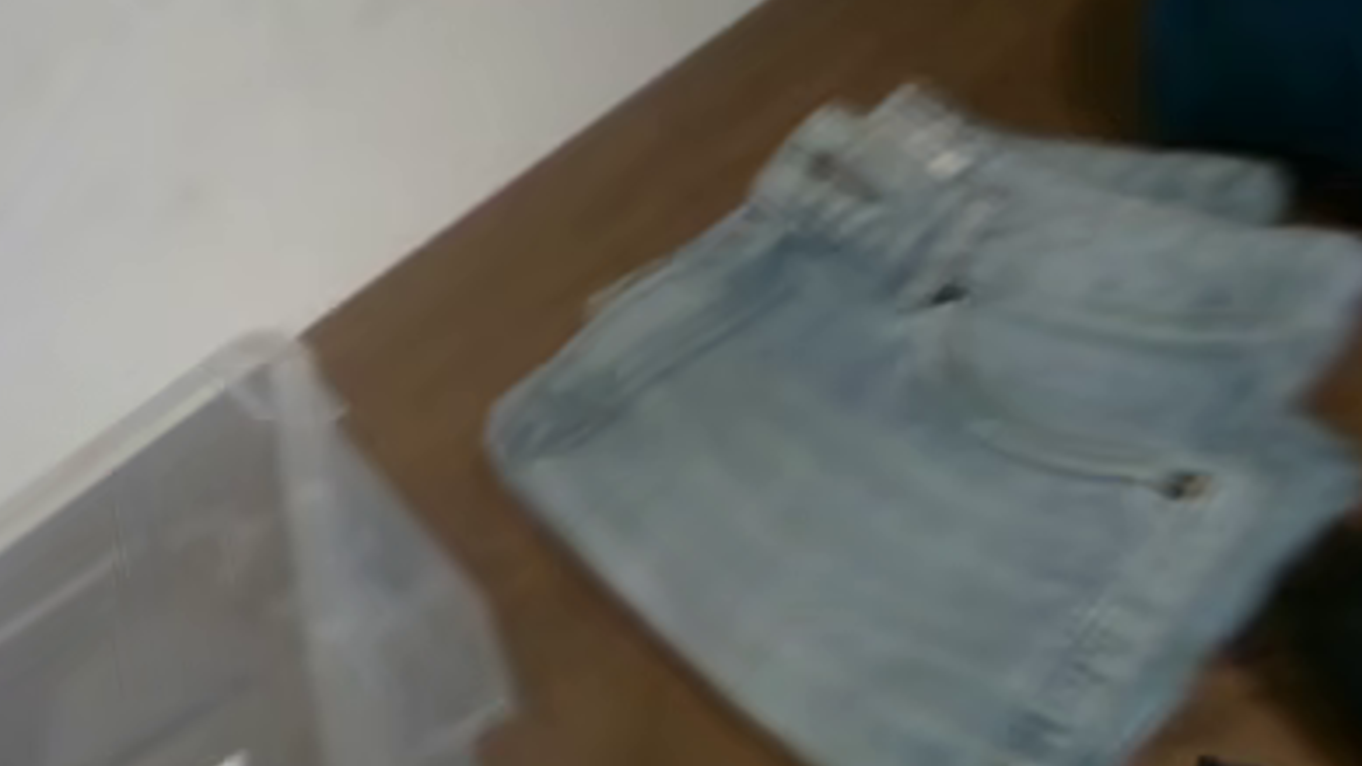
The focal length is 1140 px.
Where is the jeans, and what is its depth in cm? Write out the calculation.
Pixel: (915, 445)
Endpoints: (729, 217), (1238, 623)
Size in pixels = √((1238 - 729)² + (623 - 217)²) = 651 px
Actual size ≈ 21.3 cm
Distance = focal length · actual size / size in pixels = 1140 · 21.3 / 651 = 37.3 cm
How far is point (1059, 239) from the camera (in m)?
0.36
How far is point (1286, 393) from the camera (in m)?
0.30
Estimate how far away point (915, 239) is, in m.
0.39
